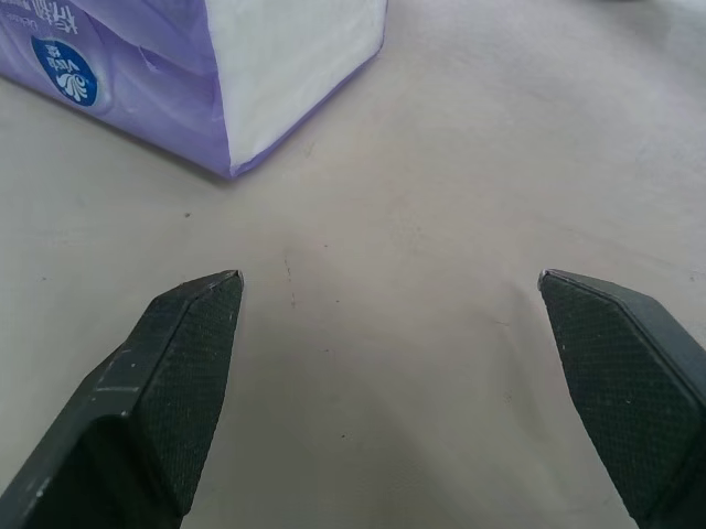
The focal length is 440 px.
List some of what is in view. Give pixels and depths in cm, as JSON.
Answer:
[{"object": "packet", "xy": [198, 78], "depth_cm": 10.5}]

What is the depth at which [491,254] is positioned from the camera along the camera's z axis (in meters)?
0.126

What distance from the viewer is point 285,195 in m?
0.133

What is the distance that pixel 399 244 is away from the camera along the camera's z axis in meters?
0.126

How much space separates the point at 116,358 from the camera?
63 mm

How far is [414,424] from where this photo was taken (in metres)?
0.097

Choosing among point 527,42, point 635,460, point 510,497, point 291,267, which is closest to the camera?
point 635,460

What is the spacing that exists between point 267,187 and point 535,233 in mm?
83

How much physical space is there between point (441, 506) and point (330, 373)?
0.036 m

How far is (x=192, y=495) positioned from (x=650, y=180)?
16.7cm

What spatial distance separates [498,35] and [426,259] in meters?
0.134

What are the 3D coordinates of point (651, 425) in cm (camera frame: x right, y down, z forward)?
(4.4, 2.4, 6.3)

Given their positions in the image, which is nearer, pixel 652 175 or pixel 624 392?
pixel 624 392

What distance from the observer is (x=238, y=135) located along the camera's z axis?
119mm

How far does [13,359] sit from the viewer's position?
3.80 inches

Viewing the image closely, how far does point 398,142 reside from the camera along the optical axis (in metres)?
0.151

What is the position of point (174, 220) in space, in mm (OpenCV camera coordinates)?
(-51, -13, 123)
